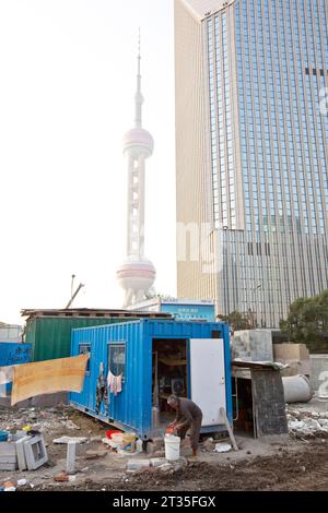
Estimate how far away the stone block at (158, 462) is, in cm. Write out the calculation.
Opposite edges: (149, 463), (168, 463)
Actual size ≈ 40.9 cm
Size in pixels = 168 - 149 = 19 px
Focal length ≈ 380 px
Distance = focal length × actual size / size in pixels = 380 × 40.9 / 19 = 818.0 cm
